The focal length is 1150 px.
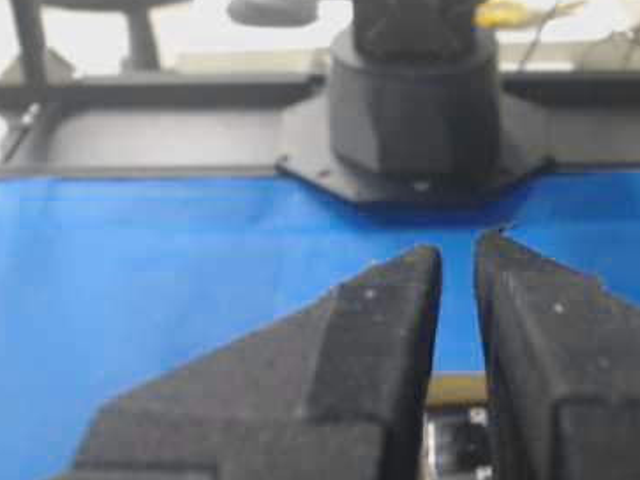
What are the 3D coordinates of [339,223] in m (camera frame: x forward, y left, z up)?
(0.763, -0.013, 0.011)

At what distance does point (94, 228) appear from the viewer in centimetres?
76.8

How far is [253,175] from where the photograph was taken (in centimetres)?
82.4

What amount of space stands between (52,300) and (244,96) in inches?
11.66

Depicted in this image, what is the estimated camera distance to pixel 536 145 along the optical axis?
81.7 centimetres

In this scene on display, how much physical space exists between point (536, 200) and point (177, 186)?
251mm

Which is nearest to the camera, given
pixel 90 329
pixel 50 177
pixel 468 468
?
pixel 468 468

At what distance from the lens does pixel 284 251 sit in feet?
2.411

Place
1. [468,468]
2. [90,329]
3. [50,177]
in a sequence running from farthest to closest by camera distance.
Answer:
[50,177]
[90,329]
[468,468]

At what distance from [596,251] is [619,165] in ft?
0.401

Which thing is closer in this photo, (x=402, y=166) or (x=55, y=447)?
(x=55, y=447)

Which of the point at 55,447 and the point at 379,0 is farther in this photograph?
the point at 379,0

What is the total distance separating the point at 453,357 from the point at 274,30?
64.8cm

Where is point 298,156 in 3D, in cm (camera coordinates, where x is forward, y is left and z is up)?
(81.3, 1.5, 5.9)

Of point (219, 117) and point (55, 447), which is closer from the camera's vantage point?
point (55, 447)

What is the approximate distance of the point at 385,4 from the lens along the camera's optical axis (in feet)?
2.364

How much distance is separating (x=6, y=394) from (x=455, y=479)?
265 millimetres

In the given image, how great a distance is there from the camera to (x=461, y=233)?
0.739 meters

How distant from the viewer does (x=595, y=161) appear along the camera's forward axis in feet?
2.681

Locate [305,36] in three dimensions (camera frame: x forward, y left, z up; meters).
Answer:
(1.182, 0.014, 0.209)

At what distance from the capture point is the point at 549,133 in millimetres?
864

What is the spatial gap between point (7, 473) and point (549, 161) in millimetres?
427

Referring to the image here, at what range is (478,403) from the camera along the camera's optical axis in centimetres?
52.2
